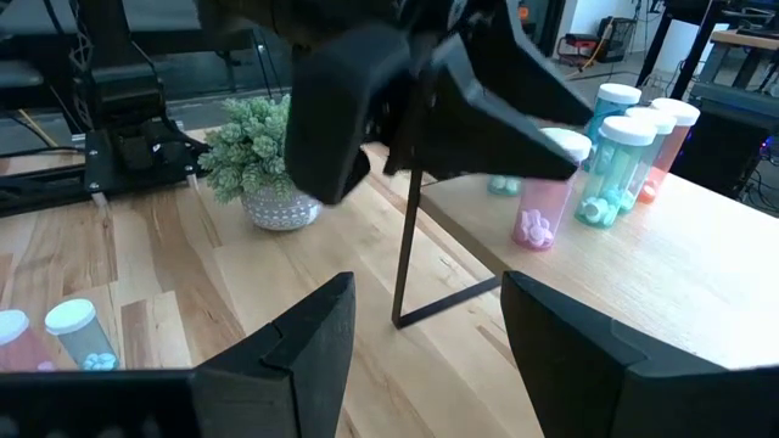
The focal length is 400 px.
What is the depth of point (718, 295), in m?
0.20
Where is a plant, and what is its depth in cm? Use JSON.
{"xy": [241, 159], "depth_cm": 39.0}
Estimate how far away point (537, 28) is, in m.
4.83
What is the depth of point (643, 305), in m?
0.19
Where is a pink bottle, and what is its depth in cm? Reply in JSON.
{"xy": [544, 194], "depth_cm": 19.5}
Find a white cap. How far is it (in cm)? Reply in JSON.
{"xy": [71, 315], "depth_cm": 26.8}
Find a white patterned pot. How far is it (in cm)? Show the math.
Position in the image: (280, 213)
Edges: (245, 209), (320, 209)
Apparent span = 320 − 245 = 75 px
Real span ≈ 8.2 cm
Depth = focal length × real span / apparent span = 400 × 8.2 / 75 = 43.7 cm
